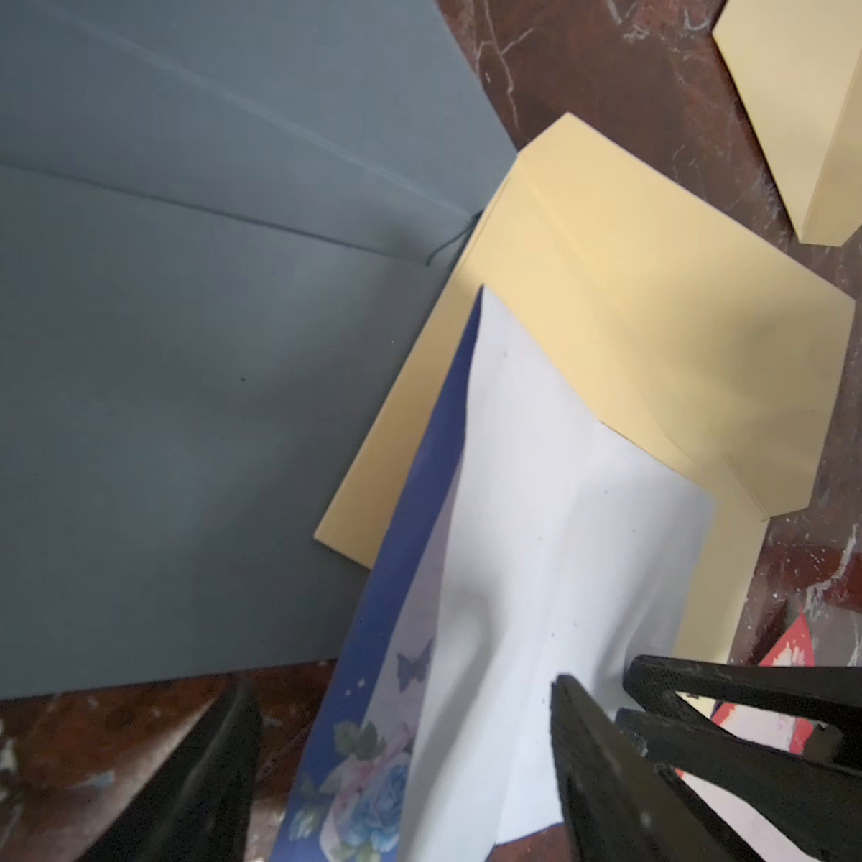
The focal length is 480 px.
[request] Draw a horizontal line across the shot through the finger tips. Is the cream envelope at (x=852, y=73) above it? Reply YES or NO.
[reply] YES.
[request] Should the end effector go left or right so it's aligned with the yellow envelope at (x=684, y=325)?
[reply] right
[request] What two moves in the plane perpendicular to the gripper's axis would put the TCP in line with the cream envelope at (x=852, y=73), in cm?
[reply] right: 24.3; up: 13.1
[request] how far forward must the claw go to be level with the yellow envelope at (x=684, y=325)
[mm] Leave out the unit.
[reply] 111
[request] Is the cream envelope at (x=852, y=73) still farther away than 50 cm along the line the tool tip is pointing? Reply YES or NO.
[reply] NO.
